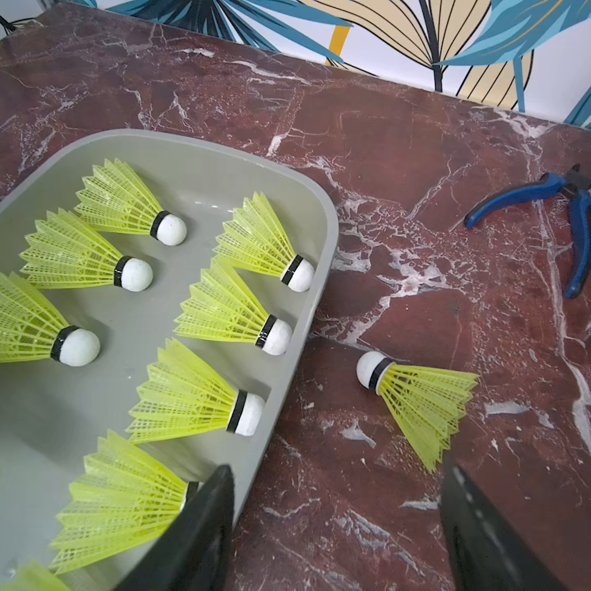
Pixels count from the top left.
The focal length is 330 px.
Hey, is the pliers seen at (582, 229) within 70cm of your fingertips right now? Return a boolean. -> True
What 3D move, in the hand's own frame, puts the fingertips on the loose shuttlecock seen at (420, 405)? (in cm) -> 5.3cm right; 6.7cm down; 9.7cm forward.
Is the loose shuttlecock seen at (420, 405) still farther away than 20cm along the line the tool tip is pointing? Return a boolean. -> False
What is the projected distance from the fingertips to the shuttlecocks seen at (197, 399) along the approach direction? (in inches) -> 3.7in.
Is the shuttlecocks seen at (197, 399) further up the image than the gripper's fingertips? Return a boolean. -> True.
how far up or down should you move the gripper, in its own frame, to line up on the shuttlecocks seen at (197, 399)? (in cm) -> 6.1cm down.
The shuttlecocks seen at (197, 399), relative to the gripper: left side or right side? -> Left.
